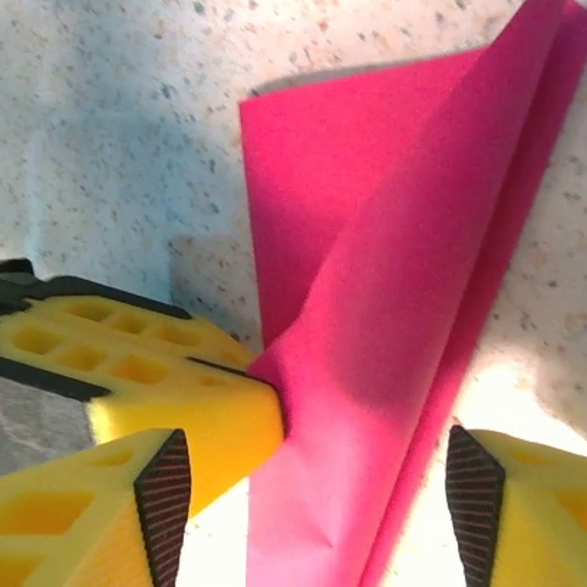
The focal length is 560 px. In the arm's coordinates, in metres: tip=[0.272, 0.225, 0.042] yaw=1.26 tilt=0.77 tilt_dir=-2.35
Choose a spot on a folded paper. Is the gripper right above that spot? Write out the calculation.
Folded paper: at (409, 228)
Where the gripper would land: (384, 418)
Error right in the picture ≈ 0.006 m
Error up in the picture ≈ 0.037 m
Picture right, in the arm's axes = (cos(yaw), sin(yaw)) = (cos(1.26), sin(1.26)) = (0.306, 0.952)
Picture up, in the arm's axes = (-sin(yaw), cos(yaw)) = (-0.952, 0.306)
Move = error right × picture right + error up × picture up = 0.006 × (0.306, 0.952) + 0.037 × (-0.952, 0.306) = (-0.033, 0.017) m
Goal = tip + move = (0.272, 0.225) + (-0.033, 0.017) = (0.239, 0.242) m
Length of the move = √((-0.033)² + 0.017²) = 0.037 m
Lined up (within 0.02 m)? 0.037 ≥ 0.02, so no
